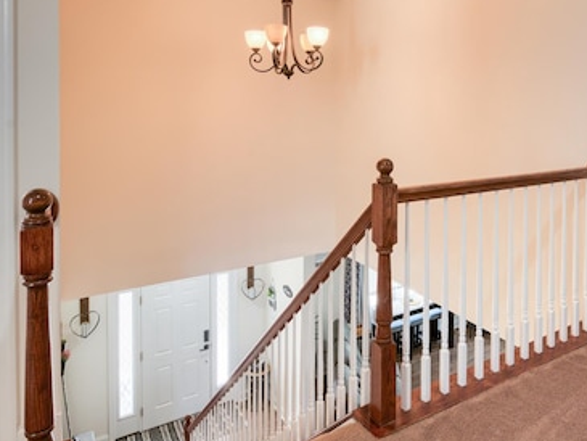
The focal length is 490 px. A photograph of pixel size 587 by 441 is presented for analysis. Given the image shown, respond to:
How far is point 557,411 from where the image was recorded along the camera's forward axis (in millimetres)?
2087

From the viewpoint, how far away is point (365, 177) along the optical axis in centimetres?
490

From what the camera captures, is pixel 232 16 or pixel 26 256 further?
pixel 232 16

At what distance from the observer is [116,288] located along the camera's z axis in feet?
15.2

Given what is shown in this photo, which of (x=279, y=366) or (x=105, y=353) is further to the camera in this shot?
(x=105, y=353)

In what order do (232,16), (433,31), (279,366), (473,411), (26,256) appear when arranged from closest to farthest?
(26,256), (473,411), (279,366), (433,31), (232,16)

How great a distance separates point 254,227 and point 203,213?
535 millimetres

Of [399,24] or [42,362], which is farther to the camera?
[399,24]

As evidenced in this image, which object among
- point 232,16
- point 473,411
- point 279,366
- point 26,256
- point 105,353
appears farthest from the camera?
point 105,353

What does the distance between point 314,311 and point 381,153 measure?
2.10m

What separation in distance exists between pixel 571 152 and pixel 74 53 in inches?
152

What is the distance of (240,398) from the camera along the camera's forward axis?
3.80 meters

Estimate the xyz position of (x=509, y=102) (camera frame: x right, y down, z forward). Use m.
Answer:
(1.52, -0.83, 3.24)

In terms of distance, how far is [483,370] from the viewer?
2.44 m

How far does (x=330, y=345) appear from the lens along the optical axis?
9.16ft

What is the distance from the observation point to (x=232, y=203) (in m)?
4.92

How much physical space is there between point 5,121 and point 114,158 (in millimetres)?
2573

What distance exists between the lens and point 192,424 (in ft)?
16.7

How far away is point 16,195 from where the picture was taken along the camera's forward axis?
77.2 inches

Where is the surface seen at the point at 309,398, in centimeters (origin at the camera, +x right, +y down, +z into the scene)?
(11, 96, 279)

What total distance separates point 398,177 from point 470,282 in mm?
1170

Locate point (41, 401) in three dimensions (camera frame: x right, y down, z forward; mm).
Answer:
(-625, 450, 1387)

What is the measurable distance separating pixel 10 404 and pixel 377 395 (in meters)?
1.40
